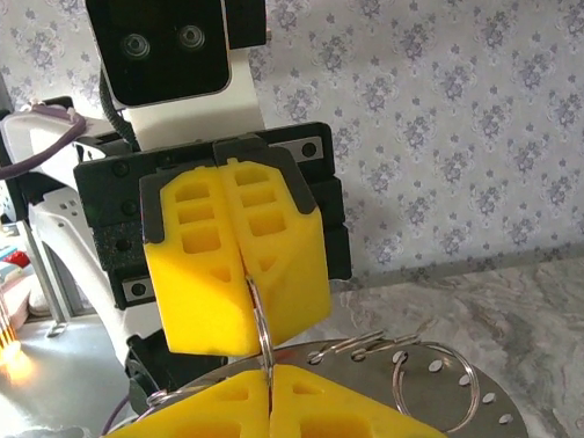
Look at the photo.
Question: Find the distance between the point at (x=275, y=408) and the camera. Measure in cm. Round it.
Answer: Maybe 7 cm.

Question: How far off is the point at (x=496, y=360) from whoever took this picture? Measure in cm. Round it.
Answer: The depth is 55 cm.

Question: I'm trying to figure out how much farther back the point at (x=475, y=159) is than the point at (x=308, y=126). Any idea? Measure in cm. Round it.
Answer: The point at (x=475, y=159) is 54 cm farther back.

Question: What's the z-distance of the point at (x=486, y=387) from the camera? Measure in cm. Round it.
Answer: The camera is 14 cm from the point at (x=486, y=387).

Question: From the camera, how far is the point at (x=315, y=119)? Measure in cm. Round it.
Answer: 68 cm from the camera.

